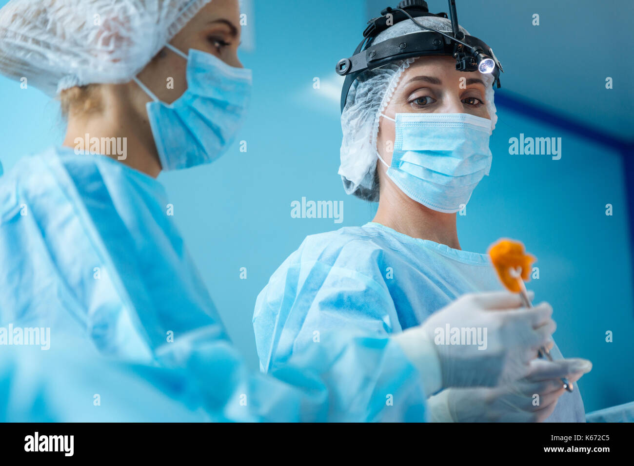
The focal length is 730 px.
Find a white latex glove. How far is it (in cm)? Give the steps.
Position in the image: (509, 396)
Opposite edges: (430, 417), (591, 368)
Size in pixels = √((591 − 430)² + (417 − 368)²) = 168 px
Real size ≈ 21.5 cm
Depth = focal length × real size / size in pixels = 730 × 21.5 / 168 = 93.4 cm
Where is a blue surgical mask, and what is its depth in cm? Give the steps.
Position in the image: (199, 112)
Opposite edges: (164, 169), (228, 65)
Size in pixels = √((228 − 164)² + (169 − 65)²) = 122 px
Real size ≈ 15.0 cm
Depth = focal length × real size / size in pixels = 730 × 15.0 / 122 = 89.8 cm
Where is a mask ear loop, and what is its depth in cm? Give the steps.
Position in the image: (145, 86)
Opposite edges: (145, 92), (177, 48)
Size in pixels = √((177 − 145)² + (92 − 48)²) = 54 px
Real size ≈ 6.3 cm
Depth = focal length × real size / size in pixels = 730 × 6.3 / 54 = 85.2 cm
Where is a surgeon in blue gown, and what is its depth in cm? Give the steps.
Position in the image: (408, 225)
Opposite edges: (418, 19), (433, 419)
Size in pixels = √((433 − 418)² + (419 − 19)²) = 400 px
Real size ≈ 59.3 cm
Depth = focal length × real size / size in pixels = 730 × 59.3 / 400 = 108.2 cm
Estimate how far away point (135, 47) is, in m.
0.826
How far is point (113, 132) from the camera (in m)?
0.835
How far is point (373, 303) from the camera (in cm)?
95.1
